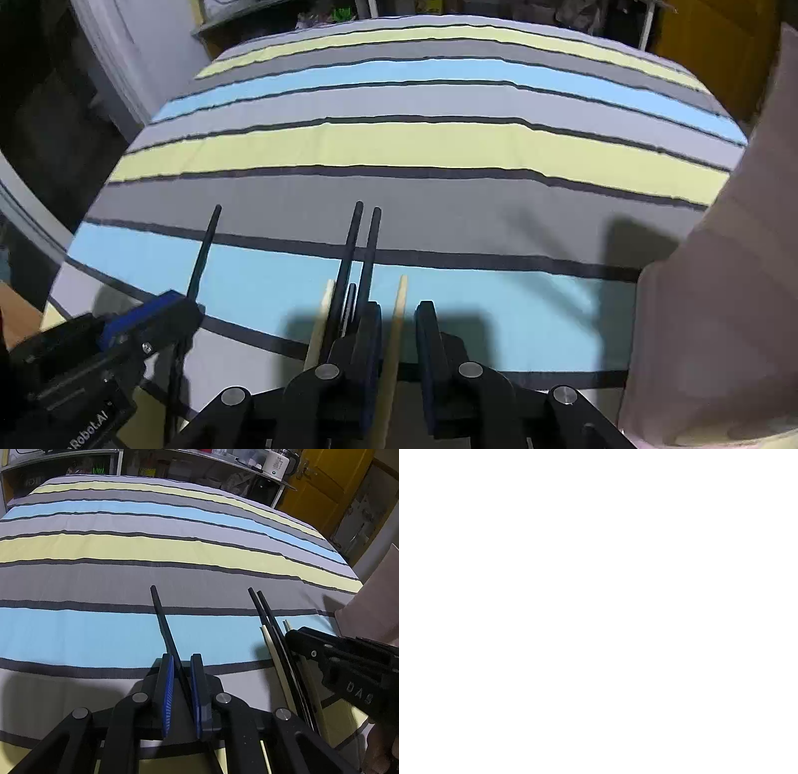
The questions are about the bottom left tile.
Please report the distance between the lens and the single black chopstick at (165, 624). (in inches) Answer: About 5.6 in from the camera.
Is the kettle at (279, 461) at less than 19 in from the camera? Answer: No.
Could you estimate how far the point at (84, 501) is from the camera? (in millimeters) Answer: Roughly 220 mm from the viewpoint.
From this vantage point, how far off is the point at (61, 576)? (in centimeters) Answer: 13.6 cm.
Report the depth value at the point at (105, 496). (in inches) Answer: 9.6 in.
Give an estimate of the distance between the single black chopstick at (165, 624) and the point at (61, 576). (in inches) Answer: Looks like 4.0 in.
